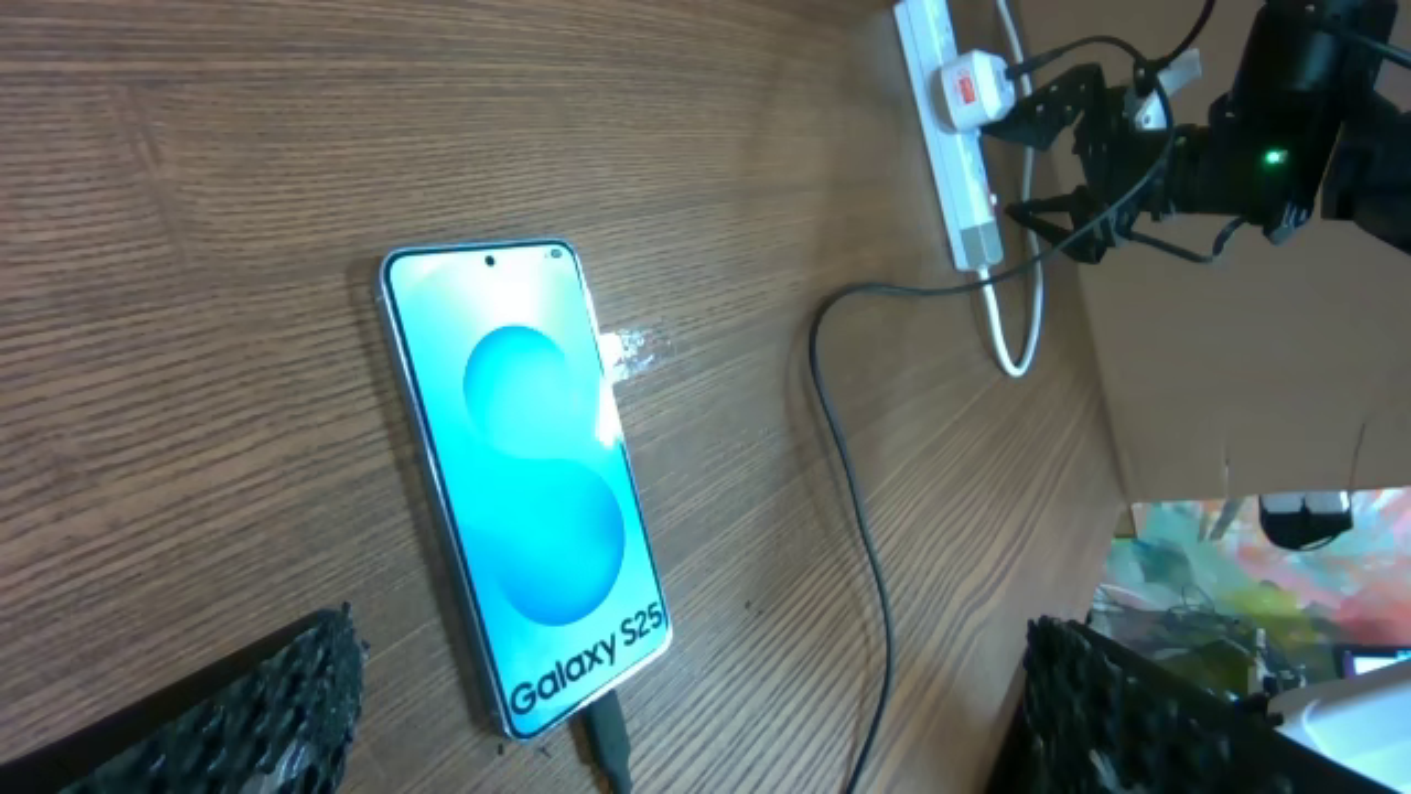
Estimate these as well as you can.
Looking at the phone @ (488, 305) and the white plug @ (977, 89), the camera sits closer to the phone.
Tip to tip, the phone @ (488, 305) measures about 5.7 inches.
